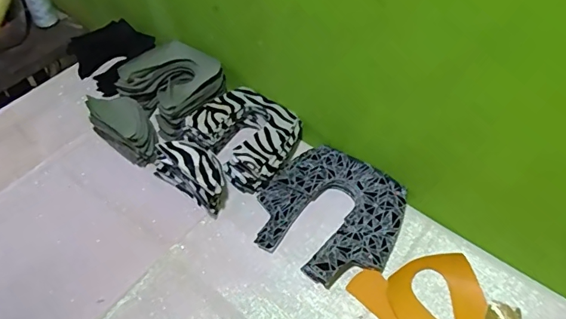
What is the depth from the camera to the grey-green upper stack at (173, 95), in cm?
79.4
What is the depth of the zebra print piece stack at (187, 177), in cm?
68.6
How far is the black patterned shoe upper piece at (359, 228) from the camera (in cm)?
65.5
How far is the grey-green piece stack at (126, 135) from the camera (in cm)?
73.8
